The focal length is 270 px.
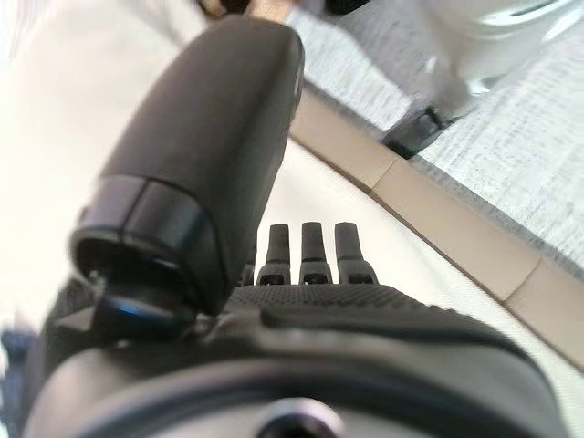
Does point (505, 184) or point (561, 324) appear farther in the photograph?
point (505, 184)

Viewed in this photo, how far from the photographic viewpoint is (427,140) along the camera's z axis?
0.582 meters

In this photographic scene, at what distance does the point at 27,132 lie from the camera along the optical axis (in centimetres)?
38.5

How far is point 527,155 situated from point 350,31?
452 mm

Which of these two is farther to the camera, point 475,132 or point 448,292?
point 475,132

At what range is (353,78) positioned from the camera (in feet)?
2.068

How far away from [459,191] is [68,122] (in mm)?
730

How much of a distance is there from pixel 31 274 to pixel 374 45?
2.483 feet

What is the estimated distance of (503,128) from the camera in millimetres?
560

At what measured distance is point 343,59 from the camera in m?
0.635

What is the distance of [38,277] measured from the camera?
0.382 metres

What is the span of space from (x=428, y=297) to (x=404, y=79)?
482 millimetres

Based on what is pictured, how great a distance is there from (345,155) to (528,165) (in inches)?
16.96

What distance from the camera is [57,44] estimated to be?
0.401 m

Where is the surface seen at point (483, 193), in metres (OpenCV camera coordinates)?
(0.454, -0.049, 0.592)

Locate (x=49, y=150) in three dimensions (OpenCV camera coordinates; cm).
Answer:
(-30.0, -9.1, 37.7)

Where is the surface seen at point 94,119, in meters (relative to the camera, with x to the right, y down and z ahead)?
(-0.242, -0.133, 0.381)

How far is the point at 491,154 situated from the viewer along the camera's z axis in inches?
22.63

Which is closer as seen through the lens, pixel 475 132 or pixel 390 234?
pixel 390 234

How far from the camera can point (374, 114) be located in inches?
24.61

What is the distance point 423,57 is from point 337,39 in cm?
19.2
